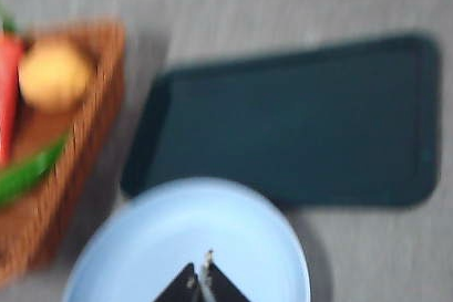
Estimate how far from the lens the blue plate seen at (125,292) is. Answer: 419 mm
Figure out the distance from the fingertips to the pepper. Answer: 406 mm
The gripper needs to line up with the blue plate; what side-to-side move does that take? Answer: left by 62 mm
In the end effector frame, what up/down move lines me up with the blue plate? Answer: down by 167 mm
